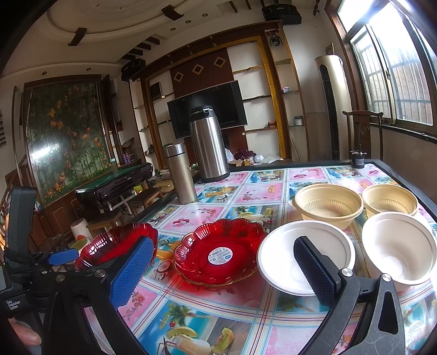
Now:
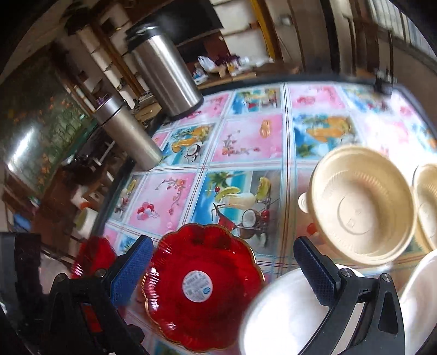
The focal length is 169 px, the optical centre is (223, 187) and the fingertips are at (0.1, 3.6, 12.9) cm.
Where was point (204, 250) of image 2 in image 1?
[228, 238]
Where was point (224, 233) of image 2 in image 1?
[245, 222]
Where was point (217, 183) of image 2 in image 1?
[238, 210]
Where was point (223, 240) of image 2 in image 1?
[244, 227]
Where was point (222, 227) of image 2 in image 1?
[244, 219]
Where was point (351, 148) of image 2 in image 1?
[321, 185]
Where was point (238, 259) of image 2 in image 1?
[253, 240]
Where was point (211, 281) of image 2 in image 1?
[232, 251]
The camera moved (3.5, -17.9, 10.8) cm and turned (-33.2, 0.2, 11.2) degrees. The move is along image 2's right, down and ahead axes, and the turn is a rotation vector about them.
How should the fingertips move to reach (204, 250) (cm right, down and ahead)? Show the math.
Same point in image 1: (228, 238)
Lens distortion: small
Corrected for the turn = (228, 238) rotated by (33.2, -0.2, -11.2) degrees = (227, 136)
Shift in y = 136 - 250 = -114 px
Pixels from centre = 136 - 187 = -51 px
Depth = (focal length × move down - pixels from centre × move ahead) / shift = (169 × (-17.9) - (-51) × 10.8) / (-114) = (-3025.1 - (-550.8)) / (-114) = -2474.3 / (-114) = 21.7 cm
Right of the camera ≈ -2.6 cm
Down from the camera ≈ 8.6 cm
Offset = (right, down, depth) - fingertips = (-2.6, 8.6, 21.7) - (0.1, 3.6, 12.9) = (-2.7, 5.0, 8.8) cm
Between the fingers? no
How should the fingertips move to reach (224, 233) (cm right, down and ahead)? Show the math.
Same point in image 1: (245, 222)
Lens distortion: small
Corrected for the turn = (245, 222) rotated by (33.2, -0.2, -11.2) degrees = (242, 116)
Shift in y = 116 - 233 = -117 px
Pixels from centre = 116 - 187 = -71 px
Depth = (focal length × move down - pixels from centre × move ahead) / shift = (169 × (-17.9) - (-71) × 10.8) / (-117) = (-3025.1 - (-766.8)) / (-117) = -2258.3 / (-117) = 19.3 cm
Right of the camera = (x - centre x) × depth / focal length = (224 - 223) × 19.3 / 169 = 0.1 cm
Down from the camera = (y - centre y) × depth / focal length = (233 - 187) × 19.3 / 169 = 5.3 cm
Offset = (right, down, depth) - fingertips = (0.1, 5.3, 19.3) - (0.1, 3.6, 12.9) = (0.0, 1.7, 6.4) cm
Between the fingers? no
